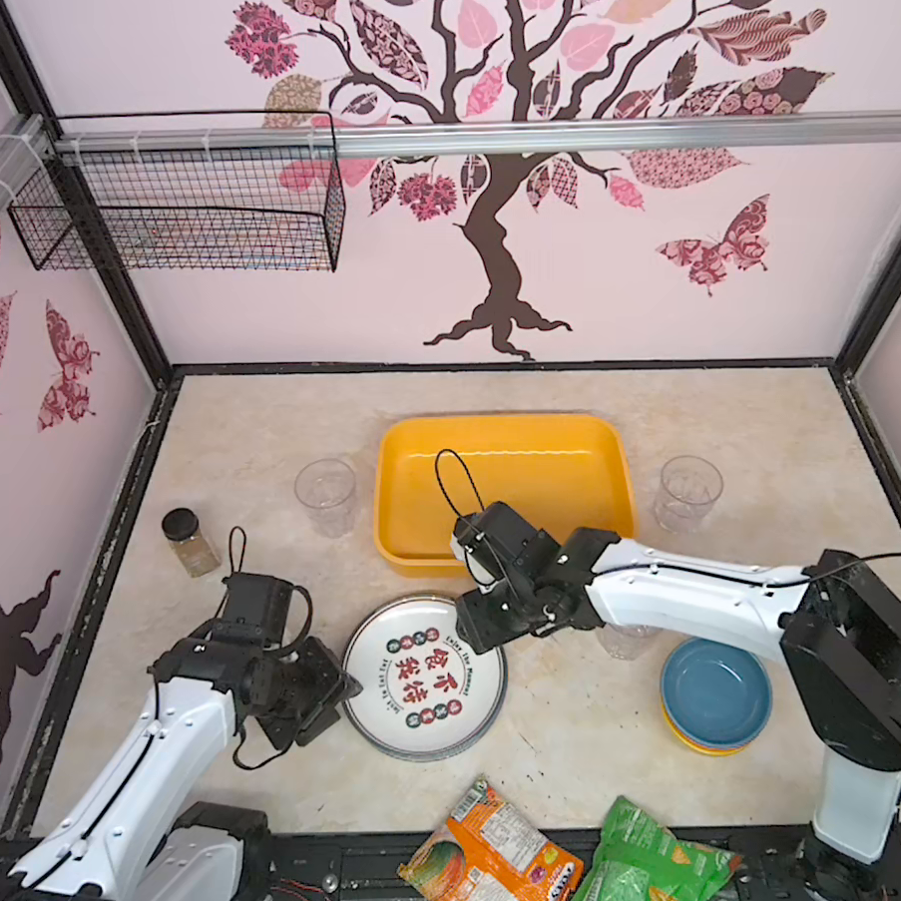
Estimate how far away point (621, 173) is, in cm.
102.1
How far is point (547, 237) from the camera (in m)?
1.102
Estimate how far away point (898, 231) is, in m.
1.090
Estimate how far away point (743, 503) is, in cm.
106.3
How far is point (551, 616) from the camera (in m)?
0.656
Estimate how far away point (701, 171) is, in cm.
102.1
